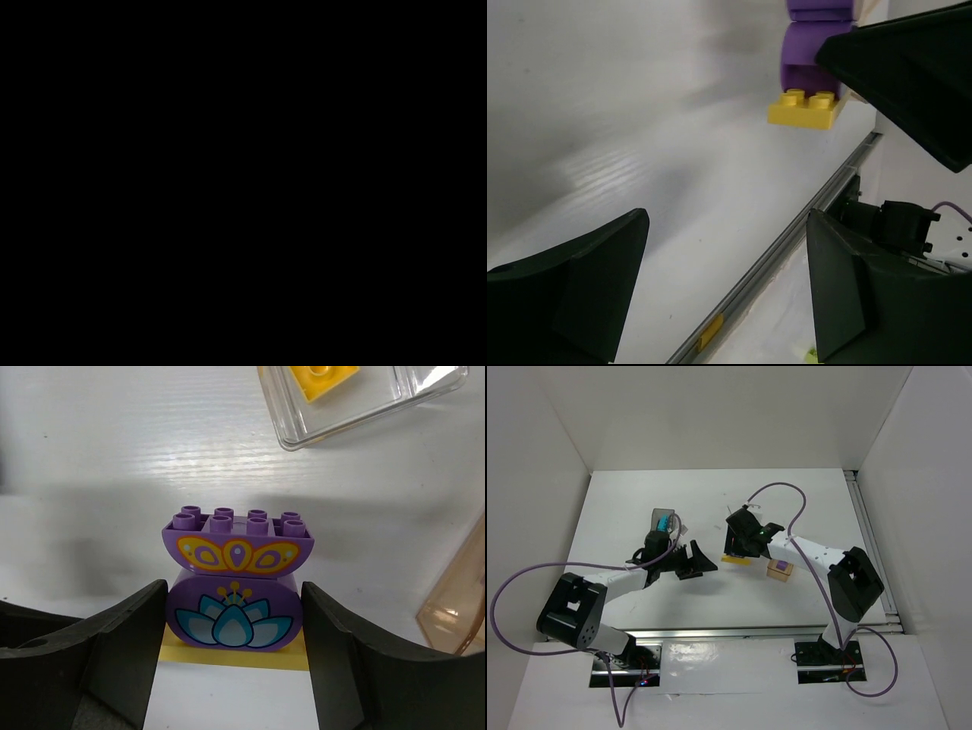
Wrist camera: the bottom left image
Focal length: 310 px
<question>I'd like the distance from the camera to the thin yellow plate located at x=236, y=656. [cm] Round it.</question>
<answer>15 centimeters</answer>
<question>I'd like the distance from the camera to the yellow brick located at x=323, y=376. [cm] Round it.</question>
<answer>17 centimeters</answer>
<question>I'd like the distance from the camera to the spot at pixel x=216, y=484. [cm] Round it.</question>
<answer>23 centimeters</answer>
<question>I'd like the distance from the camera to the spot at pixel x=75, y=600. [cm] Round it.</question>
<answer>29 centimeters</answer>
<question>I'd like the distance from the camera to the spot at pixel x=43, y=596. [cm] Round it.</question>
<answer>30 centimeters</answer>
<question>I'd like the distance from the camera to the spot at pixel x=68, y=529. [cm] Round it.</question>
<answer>27 centimeters</answer>
